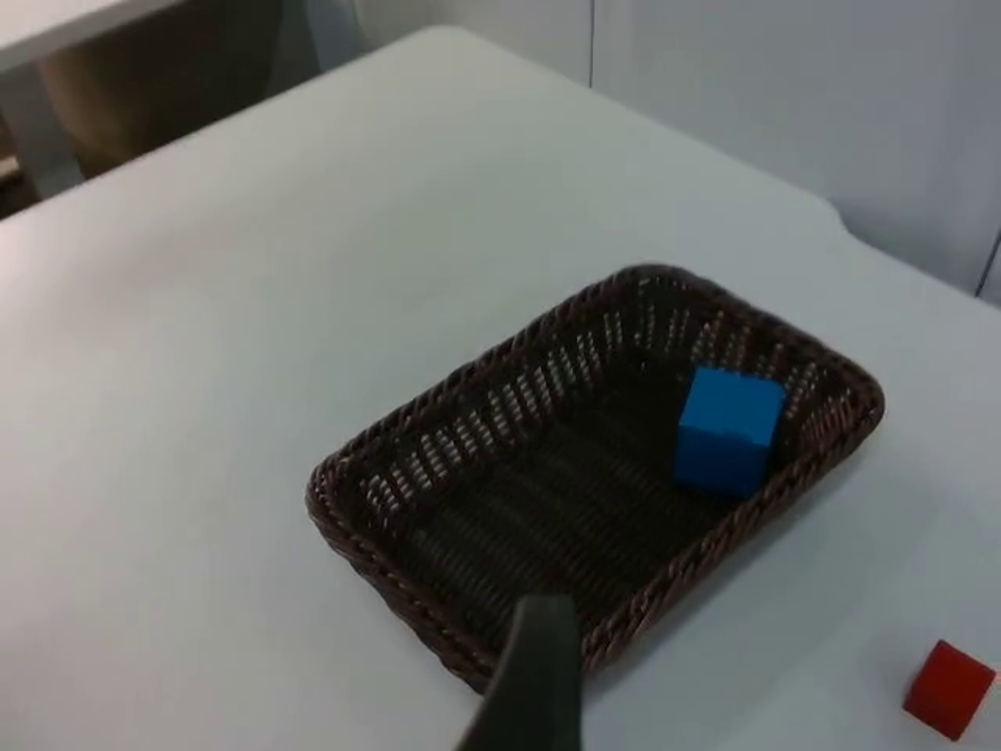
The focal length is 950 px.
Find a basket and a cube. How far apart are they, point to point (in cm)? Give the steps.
Basket: pixel (407, 454), depth ~ 55.9 cm
Cube: pixel (729, 429), depth ~ 54.0 cm
Difference across the image ~ 18.5 cm
Depth difference = 55.9 - 54.0 = 1.9 cm
Total distance = sqrt(difference across the image**2 + depth difference**2) = sqrt(18.5**2 + 1.9**2) = 18.6 cm
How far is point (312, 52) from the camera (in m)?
1.29
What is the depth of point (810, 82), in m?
0.74
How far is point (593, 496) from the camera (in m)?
0.58
